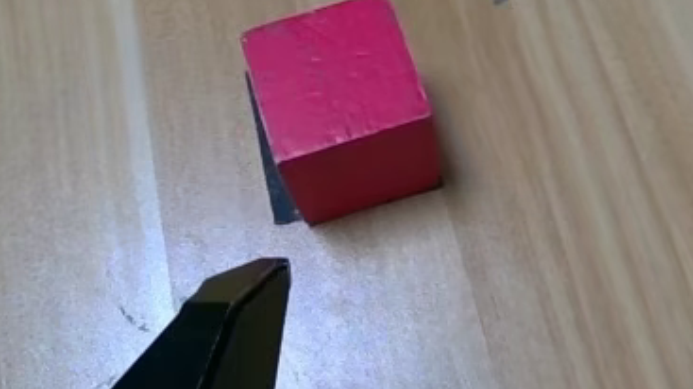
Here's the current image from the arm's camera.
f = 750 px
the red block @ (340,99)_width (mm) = 40
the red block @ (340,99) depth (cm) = 17.8
